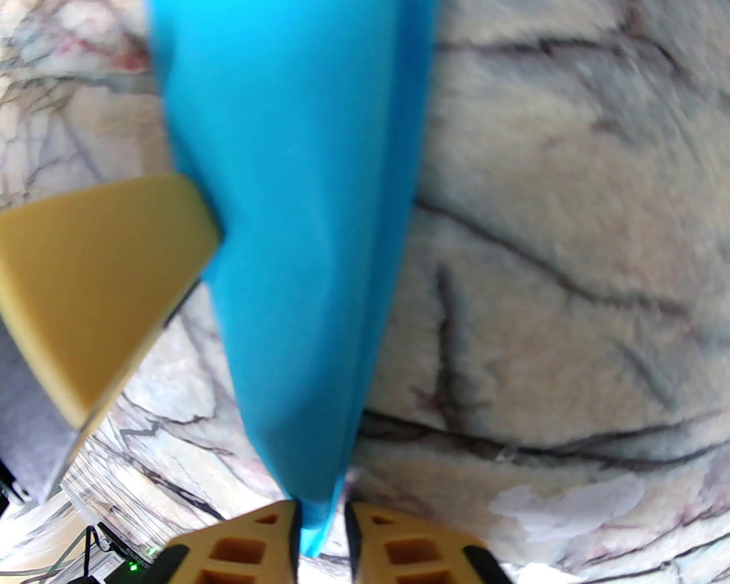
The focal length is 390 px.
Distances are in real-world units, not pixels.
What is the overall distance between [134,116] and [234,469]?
106 millimetres

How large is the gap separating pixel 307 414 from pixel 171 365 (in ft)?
0.161

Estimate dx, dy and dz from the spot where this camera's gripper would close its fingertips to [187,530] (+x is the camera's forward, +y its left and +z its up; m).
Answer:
(0.077, 0.080, -0.079)

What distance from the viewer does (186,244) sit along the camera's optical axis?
6.0 cm

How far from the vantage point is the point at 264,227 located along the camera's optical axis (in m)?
0.065

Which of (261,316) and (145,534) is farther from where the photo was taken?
(145,534)

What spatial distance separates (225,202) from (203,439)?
0.080m

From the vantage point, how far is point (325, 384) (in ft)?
0.238

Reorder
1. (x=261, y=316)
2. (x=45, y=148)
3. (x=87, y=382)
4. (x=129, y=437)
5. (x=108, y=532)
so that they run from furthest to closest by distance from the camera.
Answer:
(x=108, y=532) > (x=129, y=437) > (x=45, y=148) > (x=261, y=316) > (x=87, y=382)

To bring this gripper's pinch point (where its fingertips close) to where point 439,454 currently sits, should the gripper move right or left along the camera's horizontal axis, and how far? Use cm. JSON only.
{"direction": "right", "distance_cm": 2.0}

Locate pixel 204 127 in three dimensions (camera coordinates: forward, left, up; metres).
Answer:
(0.064, 0.024, 0.031)

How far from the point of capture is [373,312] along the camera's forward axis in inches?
2.56

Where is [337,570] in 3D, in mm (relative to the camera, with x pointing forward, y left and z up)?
(110, -2, -98)

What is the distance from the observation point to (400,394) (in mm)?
70

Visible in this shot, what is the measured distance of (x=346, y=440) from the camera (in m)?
0.078

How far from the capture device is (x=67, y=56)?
84 millimetres

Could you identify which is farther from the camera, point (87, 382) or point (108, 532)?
point (108, 532)

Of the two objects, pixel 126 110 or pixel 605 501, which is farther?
pixel 126 110

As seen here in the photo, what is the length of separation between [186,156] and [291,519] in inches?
3.26

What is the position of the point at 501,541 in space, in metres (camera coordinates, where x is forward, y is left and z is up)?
(0.071, -0.042, -0.060)

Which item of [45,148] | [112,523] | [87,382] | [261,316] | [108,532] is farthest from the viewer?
[108,532]

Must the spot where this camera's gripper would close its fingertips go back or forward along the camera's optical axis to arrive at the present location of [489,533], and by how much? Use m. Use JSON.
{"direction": "back", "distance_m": 0.018}

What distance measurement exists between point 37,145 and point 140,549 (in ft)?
1.306

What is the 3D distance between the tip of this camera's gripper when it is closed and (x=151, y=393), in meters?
0.071

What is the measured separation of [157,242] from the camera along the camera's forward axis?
2.18 inches

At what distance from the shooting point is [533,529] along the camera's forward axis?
0.217 feet

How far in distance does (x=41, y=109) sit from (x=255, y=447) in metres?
0.149
